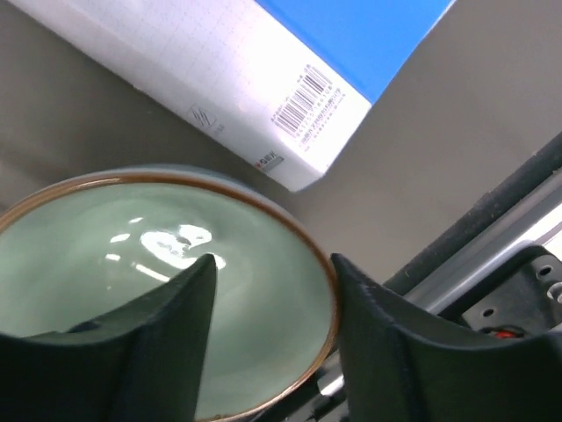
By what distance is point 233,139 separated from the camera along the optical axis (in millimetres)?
138

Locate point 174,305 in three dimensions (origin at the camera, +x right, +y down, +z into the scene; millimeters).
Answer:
(-28, 24, 90)

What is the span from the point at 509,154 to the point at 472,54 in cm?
5.7

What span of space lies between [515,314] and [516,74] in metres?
0.151

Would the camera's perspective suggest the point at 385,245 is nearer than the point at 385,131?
No

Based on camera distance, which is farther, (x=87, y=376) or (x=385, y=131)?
(x=385, y=131)

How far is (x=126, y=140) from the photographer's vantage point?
0.471 feet

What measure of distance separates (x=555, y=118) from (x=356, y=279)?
13.5 centimetres

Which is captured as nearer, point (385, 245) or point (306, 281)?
point (306, 281)

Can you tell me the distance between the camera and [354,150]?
158 millimetres

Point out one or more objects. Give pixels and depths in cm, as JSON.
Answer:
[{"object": "white-and-blue printed carton", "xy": [263, 79], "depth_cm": 12.5}]

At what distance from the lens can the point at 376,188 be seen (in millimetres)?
170

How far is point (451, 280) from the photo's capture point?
0.216 metres

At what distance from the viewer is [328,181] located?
16.5cm

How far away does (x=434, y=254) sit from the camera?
21.9cm

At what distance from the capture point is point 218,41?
0.385 ft

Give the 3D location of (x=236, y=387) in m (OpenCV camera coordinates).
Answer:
(-0.020, 0.078, 0.154)

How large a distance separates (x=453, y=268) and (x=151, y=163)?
7.45 inches
